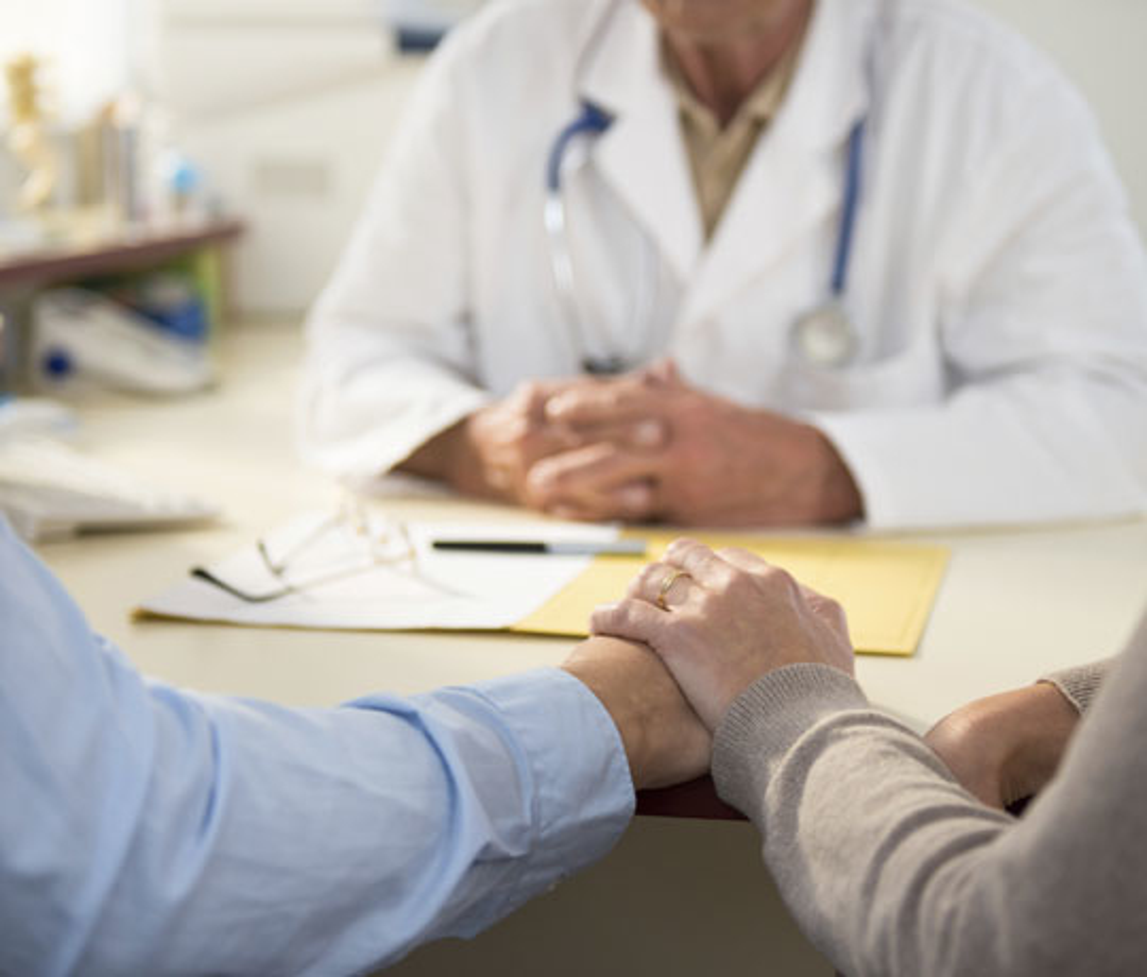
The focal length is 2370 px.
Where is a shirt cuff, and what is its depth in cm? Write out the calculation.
Location: (563, 774)
Edges: (549, 670), (578, 869)
Span in pixels = √((578 - 549)² + (869 - 670)²) = 201 px
Real span ≈ 10.1 cm
Distance = focal length · real span / span in pixels = 2370 · 10.1 / 201 = 119.1 cm
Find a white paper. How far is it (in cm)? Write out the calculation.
Location: (383, 585)
Edges: (141, 606), (617, 534)
Span in pixels = √((617 - 141)² + (606 - 534)²) = 481 px
Real span ≈ 29.3 cm
Distance = focal length · real span / span in pixels = 2370 · 29.3 / 481 = 144.4 cm
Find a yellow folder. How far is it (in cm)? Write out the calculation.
Location: (816, 561)
Edges: (510, 629), (939, 583)
Span in pixels = √((939 - 510)² + (629 - 583)²) = 431 px
Real span ≈ 26.5 cm
Distance = focal length · real span / span in pixels = 2370 · 26.5 / 431 = 145.7 cm
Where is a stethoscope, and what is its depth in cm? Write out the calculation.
Location: (806, 332)
Edges: (546, 221), (844, 294)
Span in pixels = √((844 - 546)² + (294 - 221)²) = 307 px
Real span ≈ 23.2 cm
Distance = focal length · real span / span in pixels = 2370 · 23.2 / 307 = 179.1 cm
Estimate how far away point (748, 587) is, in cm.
127.3
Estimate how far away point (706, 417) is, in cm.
163.2
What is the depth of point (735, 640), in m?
1.244
